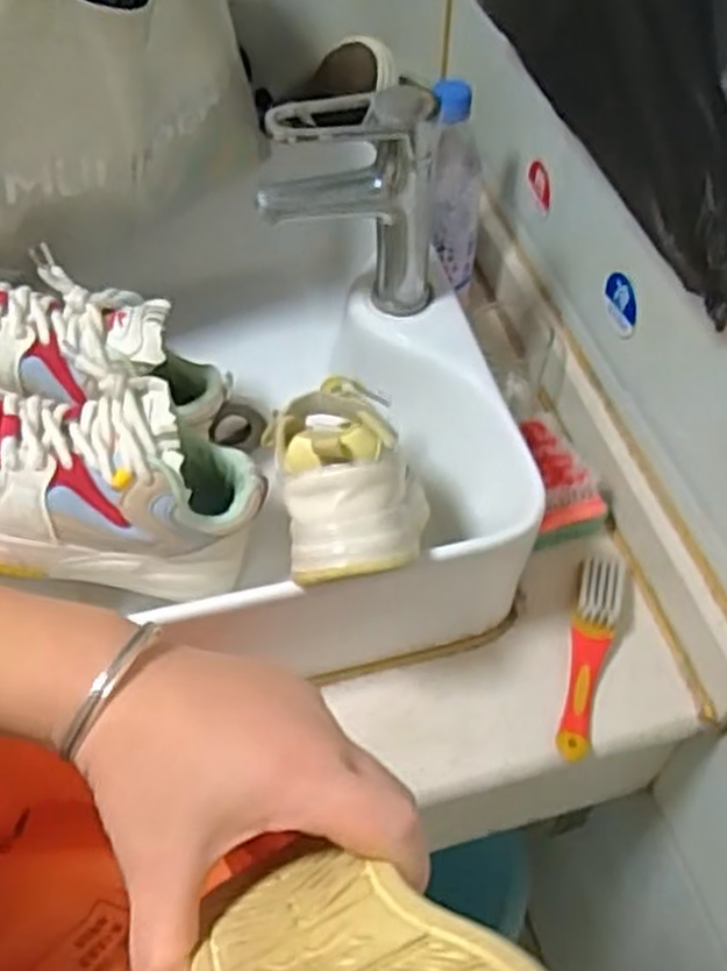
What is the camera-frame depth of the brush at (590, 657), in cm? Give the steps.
Opposite edges: (607, 554), (571, 762)
True size across the line of sight ≈ 15.2 cm
Size in pixels = sqrt((607 - 571)^2 + (762 - 554)^2) = 211 px
Focal length ≈ 930 px
Distance = focal length * true size / size in pixels = 930 * 15.2 / 211 = 67.0 cm
